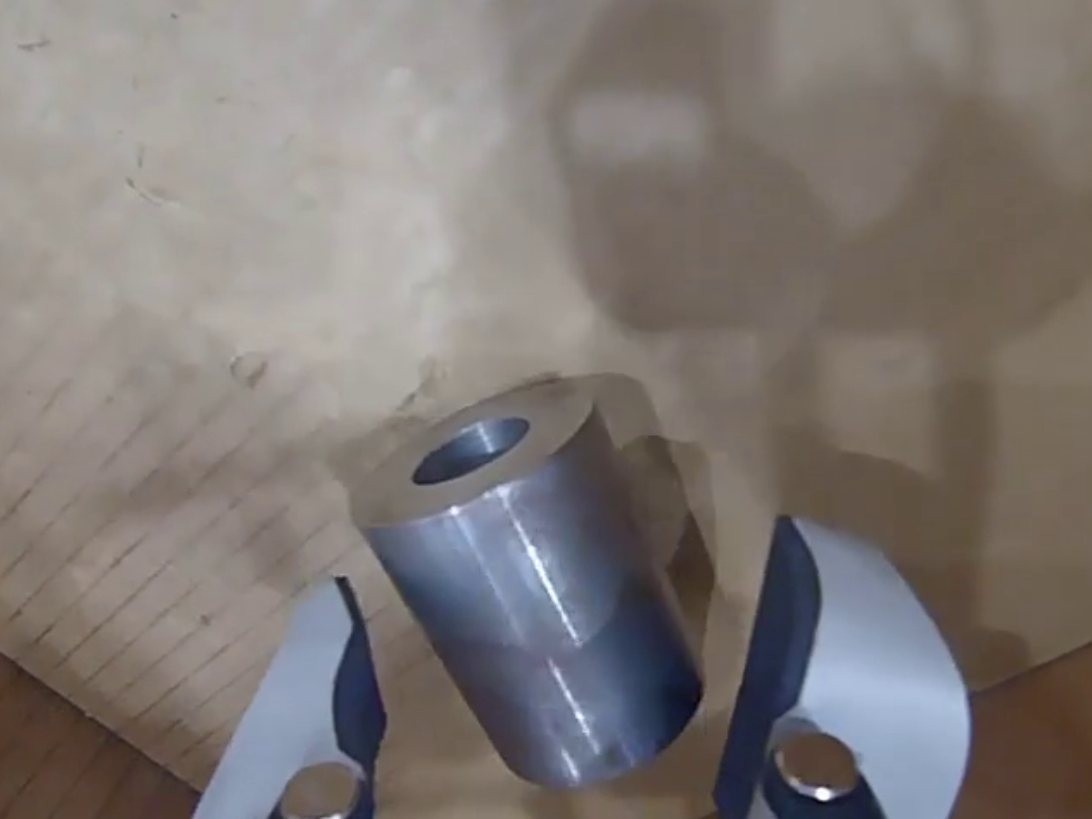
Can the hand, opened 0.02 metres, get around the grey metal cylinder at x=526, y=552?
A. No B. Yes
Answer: A.
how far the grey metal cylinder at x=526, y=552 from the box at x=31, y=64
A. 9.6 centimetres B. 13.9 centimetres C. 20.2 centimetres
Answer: A.
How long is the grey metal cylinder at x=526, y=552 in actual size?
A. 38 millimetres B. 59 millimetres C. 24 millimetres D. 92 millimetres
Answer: B.
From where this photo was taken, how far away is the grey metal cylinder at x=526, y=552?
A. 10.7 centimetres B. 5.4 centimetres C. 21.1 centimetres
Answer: A.
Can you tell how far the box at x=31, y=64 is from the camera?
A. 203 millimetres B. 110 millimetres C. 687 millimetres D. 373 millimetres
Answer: B.
